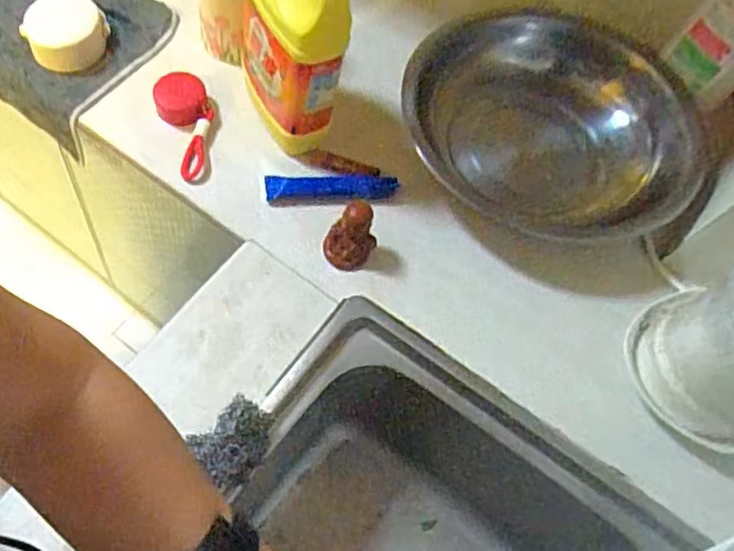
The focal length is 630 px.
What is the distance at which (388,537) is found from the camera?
75.7 centimetres

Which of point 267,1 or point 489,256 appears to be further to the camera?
point 489,256

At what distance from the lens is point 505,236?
71.2 centimetres

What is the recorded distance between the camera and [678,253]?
72.3 centimetres

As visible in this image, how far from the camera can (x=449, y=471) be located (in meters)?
0.760

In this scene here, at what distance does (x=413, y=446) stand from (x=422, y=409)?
0.047 metres

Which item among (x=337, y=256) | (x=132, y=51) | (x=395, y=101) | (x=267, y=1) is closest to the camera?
(x=267, y=1)

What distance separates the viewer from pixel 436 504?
760 mm

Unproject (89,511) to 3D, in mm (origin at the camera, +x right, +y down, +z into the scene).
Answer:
(-150, 129, 318)

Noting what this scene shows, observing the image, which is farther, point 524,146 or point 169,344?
point 524,146

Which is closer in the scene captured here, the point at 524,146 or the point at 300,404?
the point at 300,404

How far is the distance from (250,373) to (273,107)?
0.946ft

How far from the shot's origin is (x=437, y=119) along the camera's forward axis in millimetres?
809

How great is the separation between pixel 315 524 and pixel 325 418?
129 mm

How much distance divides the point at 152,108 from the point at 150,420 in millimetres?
467

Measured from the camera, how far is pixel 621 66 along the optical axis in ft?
2.484

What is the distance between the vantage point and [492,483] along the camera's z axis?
75.2 cm

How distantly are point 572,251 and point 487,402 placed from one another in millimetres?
184

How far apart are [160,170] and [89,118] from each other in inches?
4.65

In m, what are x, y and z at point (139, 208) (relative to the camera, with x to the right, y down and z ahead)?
(-0.338, -0.100, 0.885)

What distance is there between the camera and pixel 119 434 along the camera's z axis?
318mm

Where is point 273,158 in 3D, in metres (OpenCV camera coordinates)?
(-0.113, -0.137, 0.730)

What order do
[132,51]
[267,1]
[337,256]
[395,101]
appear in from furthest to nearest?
[395,101], [132,51], [337,256], [267,1]
